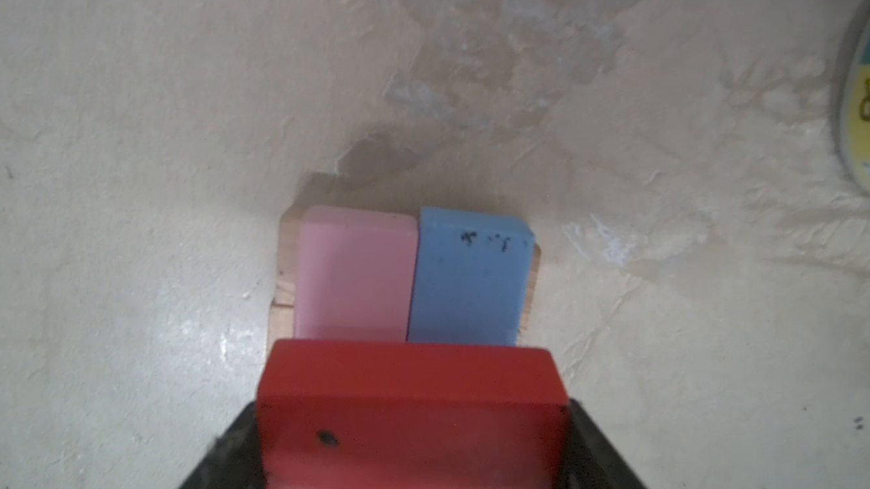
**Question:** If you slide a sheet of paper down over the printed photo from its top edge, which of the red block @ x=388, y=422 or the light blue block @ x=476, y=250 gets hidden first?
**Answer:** The light blue block.

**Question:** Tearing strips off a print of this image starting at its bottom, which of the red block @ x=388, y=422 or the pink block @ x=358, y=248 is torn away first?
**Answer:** The red block.

